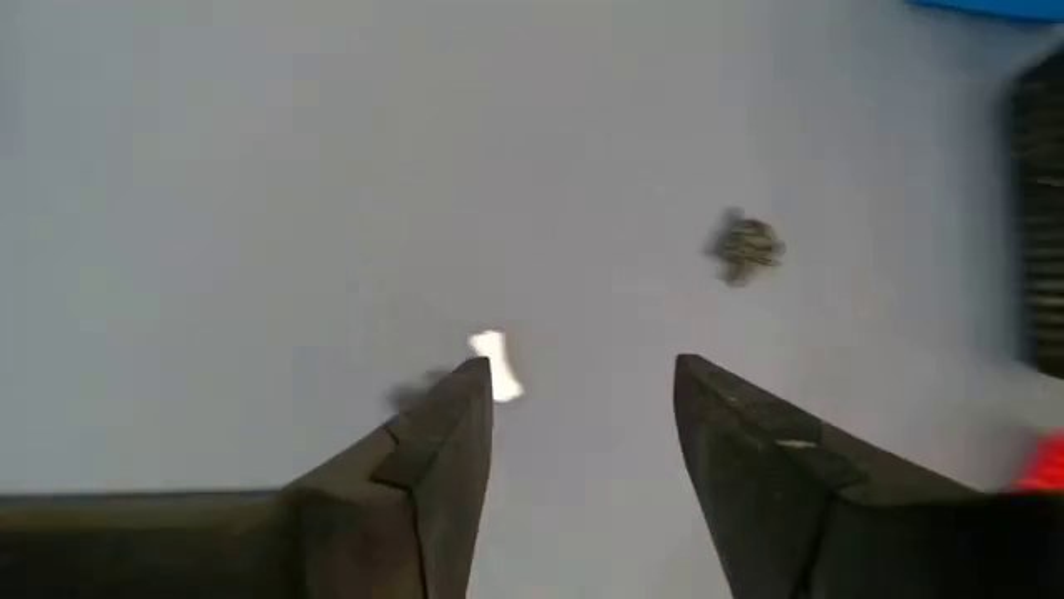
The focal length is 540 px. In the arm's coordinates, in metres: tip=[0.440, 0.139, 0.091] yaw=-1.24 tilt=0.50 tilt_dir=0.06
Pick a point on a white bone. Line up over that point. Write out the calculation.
White bone: pixel (486, 341)
Going straight down, the gripper lands at: (524, 377)
Offset right in the picture: about -0.014 m
Offset up in the picture: about 0.013 m
Picture right, in the arm's axes = (cos(yaw), sin(yaw)) = (cos(-1.24), sin(-1.24)) = (0.325, -0.946)
Picture up, in the arm's axes = (-sin(yaw), cos(yaw)) = (0.946, 0.325)
Move = offset right * picture right + offset up * picture up = -0.014 * (0.325, -0.946) + 0.013 * (0.946, 0.325) = (0.008, 0.017) m
Target = tip + move = (0.440, 0.139) + (0.008, 0.017) = (0.448, 0.156) m
Distance to move = sqrt(0.008^2 + 0.017^2) = 0.019 m
Already lined up (within 0.02 m)? 0.019 < 0.02, so yes
